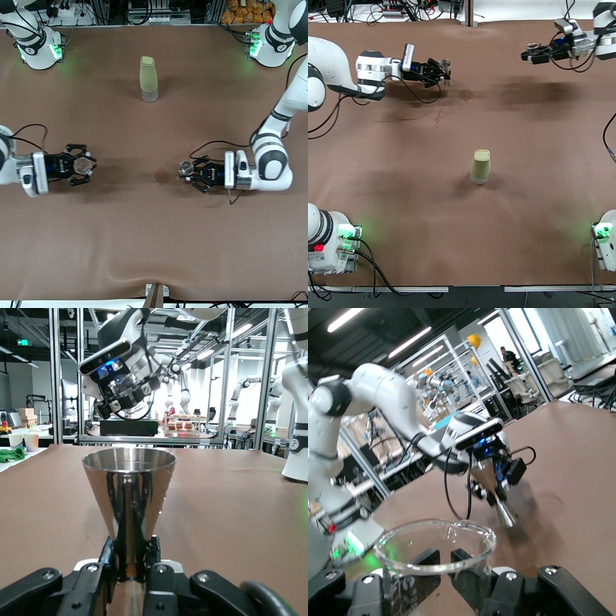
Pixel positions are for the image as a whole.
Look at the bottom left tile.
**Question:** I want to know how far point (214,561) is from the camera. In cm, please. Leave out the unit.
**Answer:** 36.3

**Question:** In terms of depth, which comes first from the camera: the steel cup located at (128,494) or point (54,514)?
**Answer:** steel cup located at (128,494)

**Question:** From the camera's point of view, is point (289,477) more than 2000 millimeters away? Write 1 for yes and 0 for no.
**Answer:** 0

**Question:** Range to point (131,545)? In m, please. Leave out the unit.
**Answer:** 0.120

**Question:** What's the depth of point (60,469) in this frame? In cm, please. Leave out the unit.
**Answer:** 85.0

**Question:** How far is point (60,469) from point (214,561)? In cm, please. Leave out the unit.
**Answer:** 64.9

